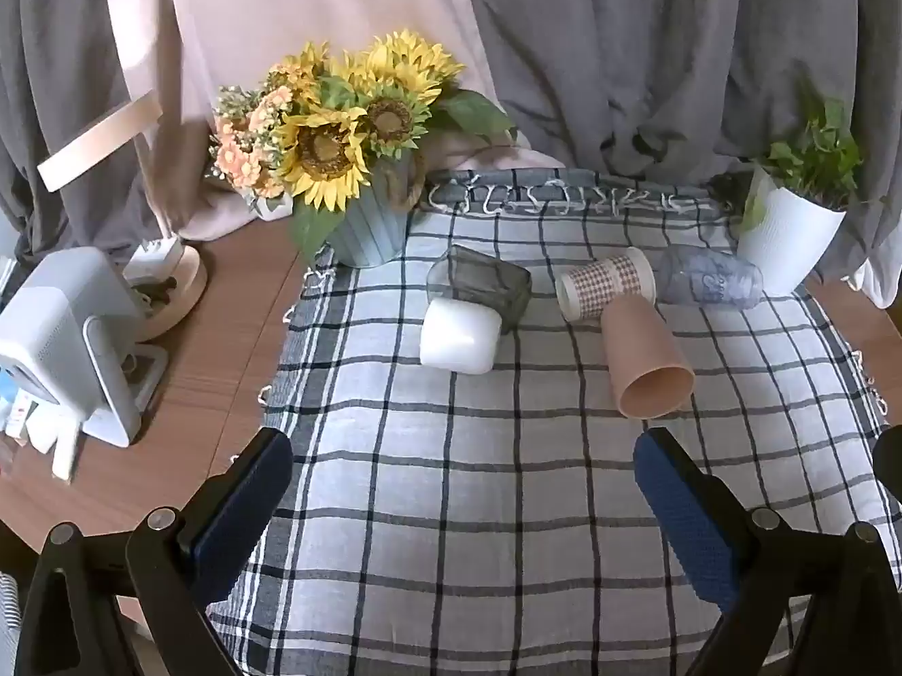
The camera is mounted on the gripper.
1. Looking at the white cup near (461, 333), how wide is it (mm)?
67 mm
2. Report the depth value at the green plant near (790, 165). [mm]
337 mm
3. Estimate the distance between the camera and the white cup near (461, 333). [mm]
361 mm
